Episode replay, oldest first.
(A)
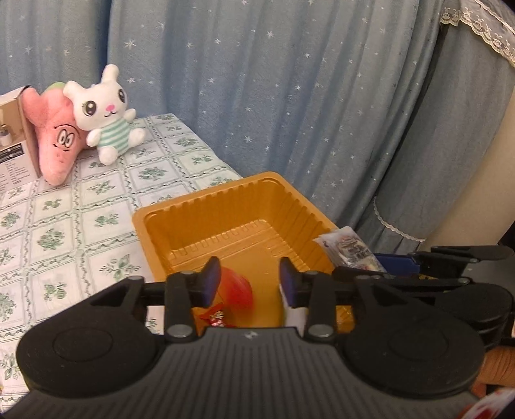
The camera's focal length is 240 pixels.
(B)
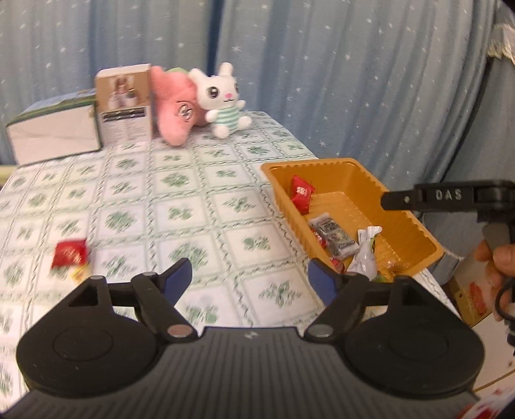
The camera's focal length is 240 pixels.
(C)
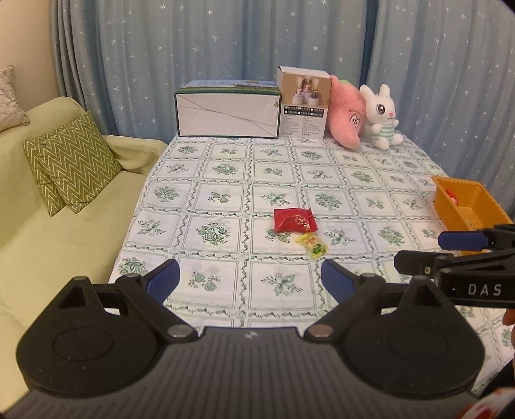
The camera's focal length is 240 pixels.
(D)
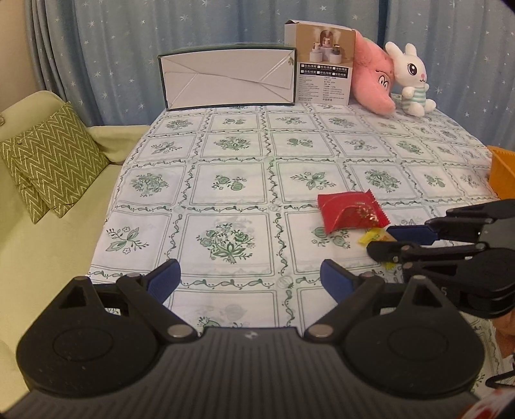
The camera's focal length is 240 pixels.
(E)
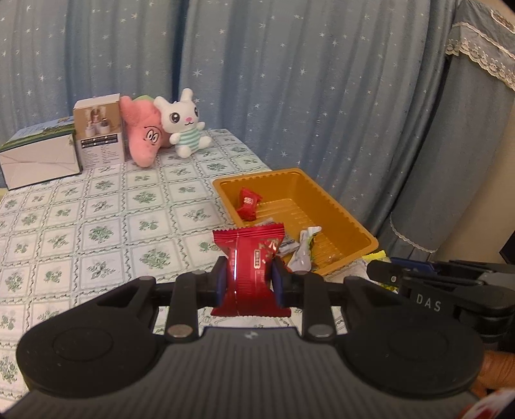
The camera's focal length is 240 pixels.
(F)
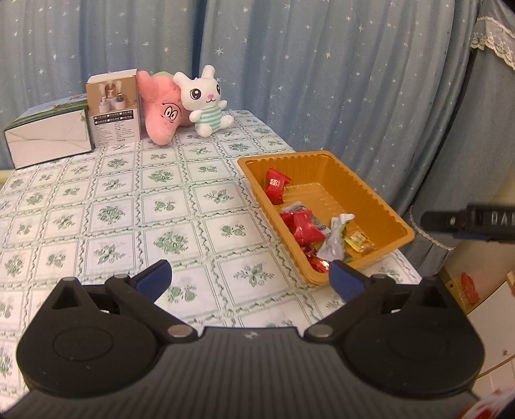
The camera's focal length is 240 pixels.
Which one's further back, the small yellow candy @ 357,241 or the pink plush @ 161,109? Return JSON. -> {"result": "pink plush"}
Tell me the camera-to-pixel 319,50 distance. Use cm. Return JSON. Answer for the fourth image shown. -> {"result_cm": 40.8}
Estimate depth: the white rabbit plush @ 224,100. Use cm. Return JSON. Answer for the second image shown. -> {"result_cm": 54.0}
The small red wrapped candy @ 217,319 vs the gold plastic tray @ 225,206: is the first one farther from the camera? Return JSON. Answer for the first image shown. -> {"result": false}
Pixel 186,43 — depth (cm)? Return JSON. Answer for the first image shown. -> {"result_cm": 56.0}
